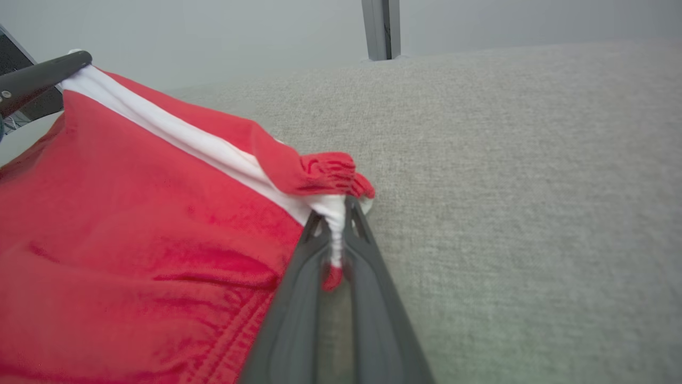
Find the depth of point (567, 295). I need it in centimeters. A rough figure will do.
8 cm.
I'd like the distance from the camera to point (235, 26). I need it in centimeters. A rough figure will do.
54 cm.
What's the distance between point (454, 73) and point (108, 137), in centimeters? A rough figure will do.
25 cm.
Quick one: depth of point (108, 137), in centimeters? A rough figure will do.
17 cm.
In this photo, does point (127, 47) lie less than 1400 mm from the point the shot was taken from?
Yep.
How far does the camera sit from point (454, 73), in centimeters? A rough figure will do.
20 cm.
